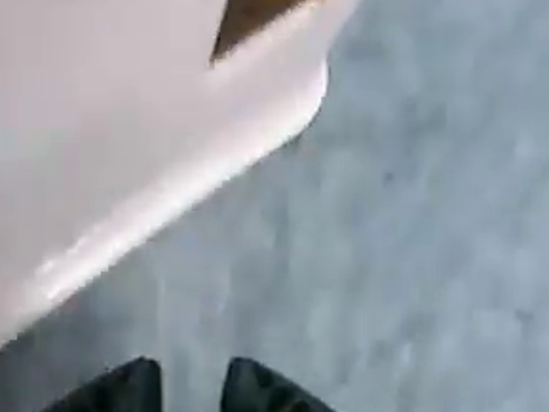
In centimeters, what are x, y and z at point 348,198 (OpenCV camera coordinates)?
(1.4, -0.1, 16.9)

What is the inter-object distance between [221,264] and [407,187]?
0.04 metres

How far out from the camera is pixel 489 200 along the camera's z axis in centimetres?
17.5

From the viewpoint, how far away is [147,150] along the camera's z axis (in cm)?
12.4

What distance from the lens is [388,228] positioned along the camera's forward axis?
16.8 centimetres

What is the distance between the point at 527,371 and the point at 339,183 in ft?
0.16

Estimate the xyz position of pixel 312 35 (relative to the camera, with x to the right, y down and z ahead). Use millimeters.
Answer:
(6, -28, 139)

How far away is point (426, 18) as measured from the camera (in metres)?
0.19

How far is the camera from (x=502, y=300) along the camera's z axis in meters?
0.17

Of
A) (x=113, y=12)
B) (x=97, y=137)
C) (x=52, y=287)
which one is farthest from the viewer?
(x=52, y=287)

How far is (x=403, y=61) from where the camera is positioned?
0.596ft

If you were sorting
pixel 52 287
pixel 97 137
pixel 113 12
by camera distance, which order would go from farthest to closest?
pixel 52 287 → pixel 97 137 → pixel 113 12

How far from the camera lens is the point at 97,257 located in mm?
149

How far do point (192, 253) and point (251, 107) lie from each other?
0.100 ft

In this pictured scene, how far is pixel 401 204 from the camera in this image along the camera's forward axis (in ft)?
0.56

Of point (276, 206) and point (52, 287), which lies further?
point (276, 206)

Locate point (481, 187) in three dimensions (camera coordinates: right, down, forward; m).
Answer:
(0.042, -0.004, 0.176)

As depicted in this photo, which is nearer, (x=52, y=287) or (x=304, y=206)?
(x=52, y=287)

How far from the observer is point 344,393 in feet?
0.51

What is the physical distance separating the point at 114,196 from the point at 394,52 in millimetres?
77

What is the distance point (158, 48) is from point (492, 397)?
0.10 metres

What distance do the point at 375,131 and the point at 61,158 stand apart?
0.09 meters

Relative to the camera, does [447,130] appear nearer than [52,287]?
No
